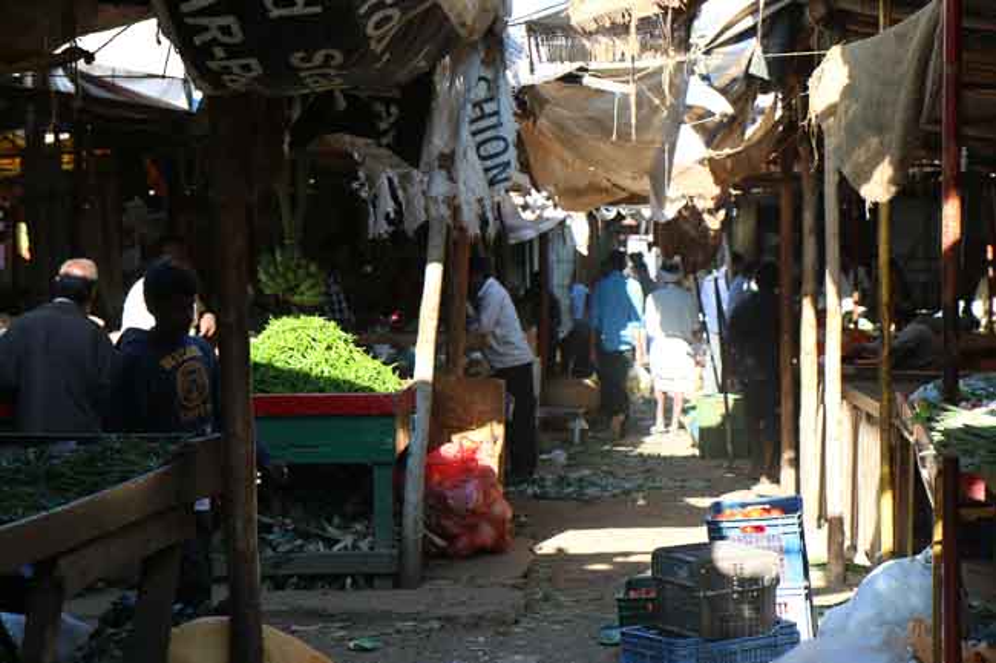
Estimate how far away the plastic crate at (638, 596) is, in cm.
709.8
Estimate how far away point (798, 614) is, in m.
7.113
